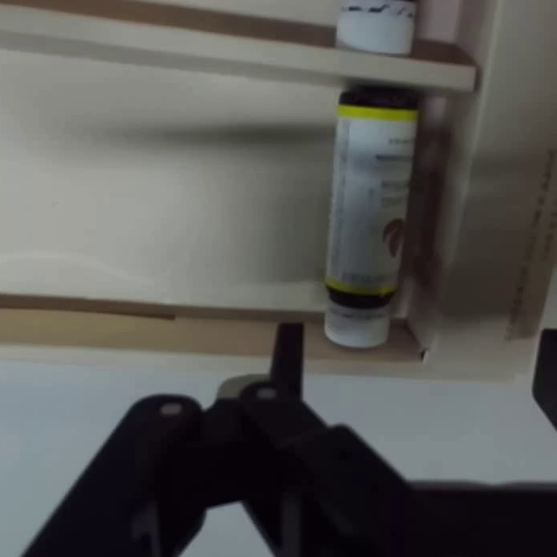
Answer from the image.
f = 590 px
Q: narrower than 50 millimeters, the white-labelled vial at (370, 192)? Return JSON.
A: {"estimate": true}
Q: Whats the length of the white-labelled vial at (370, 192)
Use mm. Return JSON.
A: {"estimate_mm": 78}
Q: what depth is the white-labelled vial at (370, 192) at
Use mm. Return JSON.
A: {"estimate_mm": 165}
